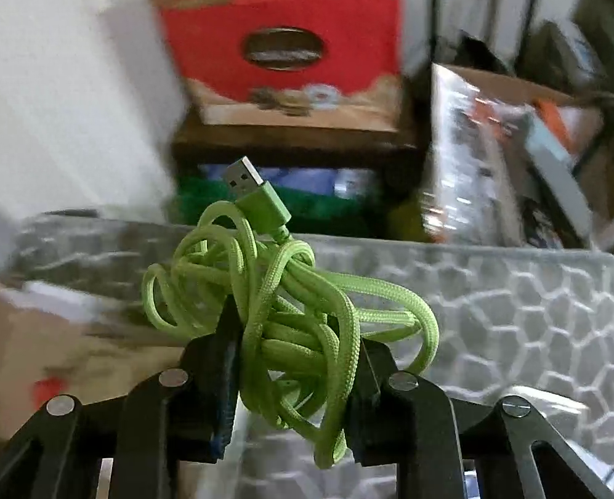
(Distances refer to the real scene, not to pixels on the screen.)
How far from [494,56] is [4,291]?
0.928 m

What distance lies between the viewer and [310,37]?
44.1 centimetres

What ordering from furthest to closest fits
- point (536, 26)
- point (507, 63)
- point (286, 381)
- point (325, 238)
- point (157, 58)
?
point (507, 63), point (536, 26), point (157, 58), point (325, 238), point (286, 381)

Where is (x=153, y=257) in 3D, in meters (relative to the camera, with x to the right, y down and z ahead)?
(-0.129, 0.009, 0.301)

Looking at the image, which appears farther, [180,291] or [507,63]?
[507,63]

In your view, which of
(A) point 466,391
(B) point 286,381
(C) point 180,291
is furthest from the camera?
(A) point 466,391

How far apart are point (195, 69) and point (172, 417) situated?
0.552 metres

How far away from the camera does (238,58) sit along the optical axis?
0.483 metres

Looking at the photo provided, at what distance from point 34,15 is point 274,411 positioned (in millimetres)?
444

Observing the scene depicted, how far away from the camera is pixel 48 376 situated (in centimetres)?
25.7

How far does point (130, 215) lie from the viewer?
0.551 m

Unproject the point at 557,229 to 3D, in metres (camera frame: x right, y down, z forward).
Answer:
(0.372, -0.019, 0.473)

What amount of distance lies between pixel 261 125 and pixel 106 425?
59.9cm

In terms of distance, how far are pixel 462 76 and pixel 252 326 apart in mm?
606

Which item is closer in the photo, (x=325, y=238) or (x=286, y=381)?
(x=286, y=381)

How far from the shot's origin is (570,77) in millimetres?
599

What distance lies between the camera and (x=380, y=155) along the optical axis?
23.22 inches

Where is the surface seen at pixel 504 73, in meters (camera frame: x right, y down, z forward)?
(0.432, -0.363, 0.669)

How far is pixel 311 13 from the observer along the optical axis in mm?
407

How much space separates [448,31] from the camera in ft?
2.629

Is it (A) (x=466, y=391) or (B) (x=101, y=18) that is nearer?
(A) (x=466, y=391)

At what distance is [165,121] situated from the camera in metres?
0.631

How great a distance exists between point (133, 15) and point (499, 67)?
72.5 cm
